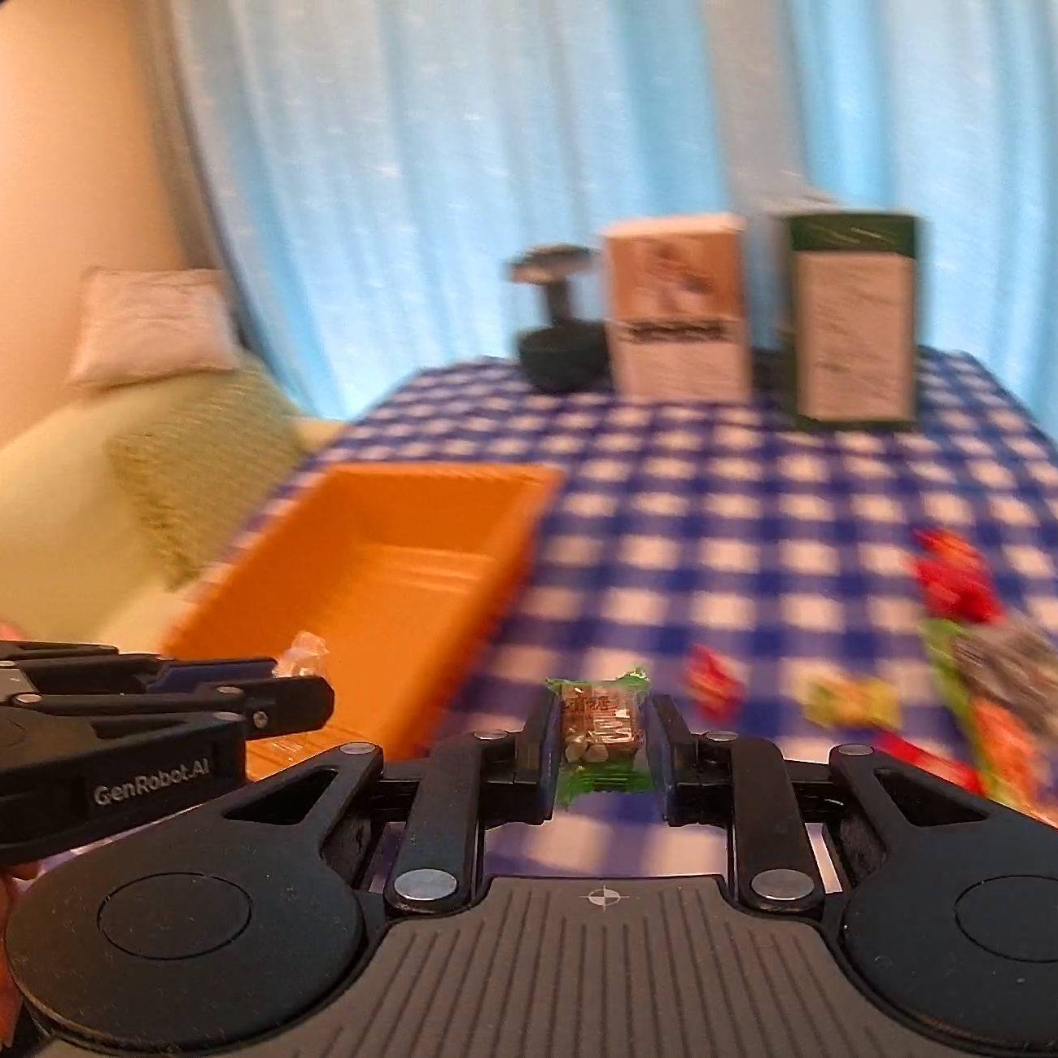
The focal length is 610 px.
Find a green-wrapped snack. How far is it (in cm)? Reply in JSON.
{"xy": [601, 733], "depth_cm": 13.4}
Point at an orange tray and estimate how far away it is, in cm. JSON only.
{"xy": [443, 505], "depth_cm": 44.9}
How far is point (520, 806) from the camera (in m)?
0.089
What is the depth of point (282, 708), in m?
0.155
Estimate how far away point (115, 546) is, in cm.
104.1
